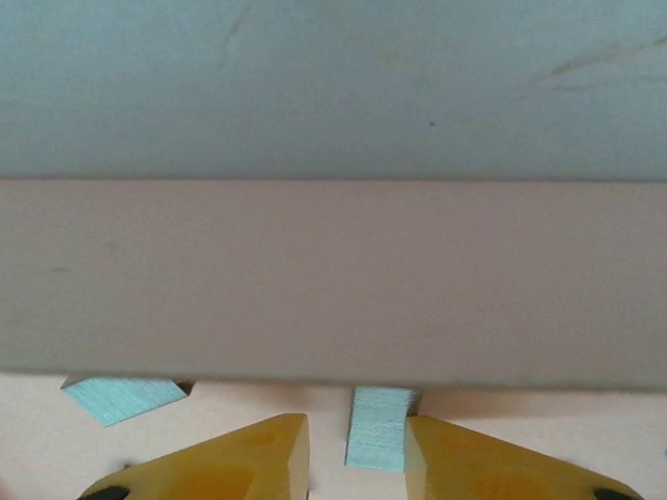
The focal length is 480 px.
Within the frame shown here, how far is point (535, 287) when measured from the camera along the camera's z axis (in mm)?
55

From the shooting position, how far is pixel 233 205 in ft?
0.22

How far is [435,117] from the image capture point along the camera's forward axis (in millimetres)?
64

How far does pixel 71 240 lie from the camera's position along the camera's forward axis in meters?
0.07

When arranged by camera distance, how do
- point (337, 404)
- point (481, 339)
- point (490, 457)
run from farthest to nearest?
1. point (337, 404)
2. point (490, 457)
3. point (481, 339)

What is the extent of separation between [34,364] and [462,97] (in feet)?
0.20

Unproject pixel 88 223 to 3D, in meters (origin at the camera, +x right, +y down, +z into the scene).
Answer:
(-0.033, -0.004, 0.067)

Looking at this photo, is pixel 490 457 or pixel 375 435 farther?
pixel 375 435

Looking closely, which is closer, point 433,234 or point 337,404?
point 433,234

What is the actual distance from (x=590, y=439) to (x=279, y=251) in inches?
2.94

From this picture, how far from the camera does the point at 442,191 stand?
0.07 m

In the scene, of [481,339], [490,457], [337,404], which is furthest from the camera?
[337,404]

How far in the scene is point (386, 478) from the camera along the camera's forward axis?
0.345 ft

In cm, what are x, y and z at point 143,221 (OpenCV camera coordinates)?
(-2.6, -0.4, 6.6)

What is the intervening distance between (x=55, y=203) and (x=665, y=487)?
0.12m

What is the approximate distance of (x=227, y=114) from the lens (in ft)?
0.22

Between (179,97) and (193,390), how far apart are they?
0.06 m

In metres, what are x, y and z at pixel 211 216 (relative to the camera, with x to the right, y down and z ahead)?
(-0.017, -0.004, 0.066)

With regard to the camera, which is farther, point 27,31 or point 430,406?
point 430,406

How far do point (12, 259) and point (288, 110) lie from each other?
0.04m

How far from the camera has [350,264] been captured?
59 mm

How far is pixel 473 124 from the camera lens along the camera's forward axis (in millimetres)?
64
